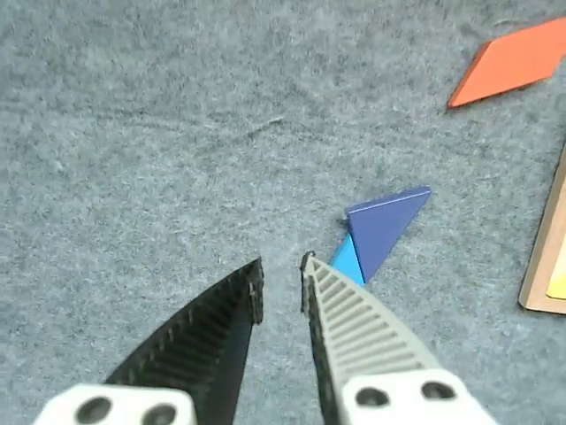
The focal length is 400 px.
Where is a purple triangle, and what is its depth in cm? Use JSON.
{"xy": [381, 224], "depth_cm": 22.1}
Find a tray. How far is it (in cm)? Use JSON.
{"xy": [538, 274], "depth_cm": 22.8}
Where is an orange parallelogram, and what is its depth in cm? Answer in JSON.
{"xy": [513, 60], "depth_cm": 19.6}
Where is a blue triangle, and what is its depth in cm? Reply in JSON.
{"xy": [348, 261], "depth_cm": 23.0}
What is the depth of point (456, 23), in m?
0.198
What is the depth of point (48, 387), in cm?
27.3
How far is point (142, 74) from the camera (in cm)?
21.0
